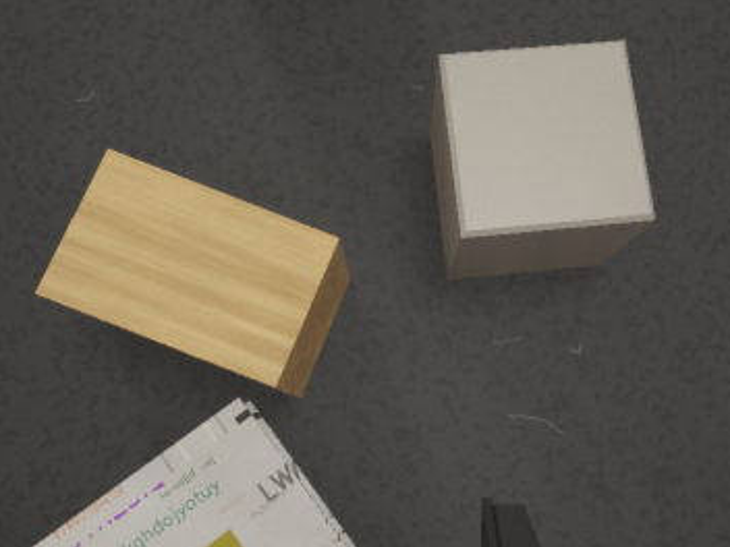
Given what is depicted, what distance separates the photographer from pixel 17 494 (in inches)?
7.32

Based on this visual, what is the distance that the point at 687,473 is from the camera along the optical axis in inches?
7.04

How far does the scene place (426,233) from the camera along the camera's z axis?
197mm

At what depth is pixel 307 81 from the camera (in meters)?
0.209

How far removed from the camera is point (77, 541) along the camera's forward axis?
0.555ft

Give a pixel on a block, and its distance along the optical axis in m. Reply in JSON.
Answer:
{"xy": [538, 158], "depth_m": 0.155}

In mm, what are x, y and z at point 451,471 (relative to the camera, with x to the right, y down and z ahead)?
(23, 52, 182)

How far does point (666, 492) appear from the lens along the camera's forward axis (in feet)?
0.584

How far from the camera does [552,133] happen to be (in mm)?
156

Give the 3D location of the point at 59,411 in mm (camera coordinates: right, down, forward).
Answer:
(-79, 36, 190)

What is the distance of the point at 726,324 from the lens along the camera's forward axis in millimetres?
188
